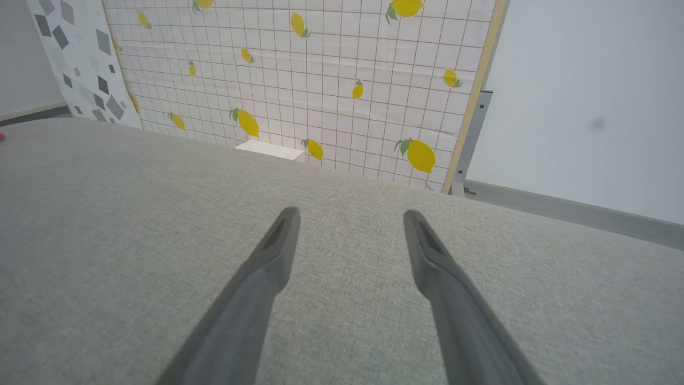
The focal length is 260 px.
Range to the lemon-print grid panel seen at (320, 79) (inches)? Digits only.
30
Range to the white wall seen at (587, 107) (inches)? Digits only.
28
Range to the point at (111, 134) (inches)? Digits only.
14
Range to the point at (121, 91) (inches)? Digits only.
43
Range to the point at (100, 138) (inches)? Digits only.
13
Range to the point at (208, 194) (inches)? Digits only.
9
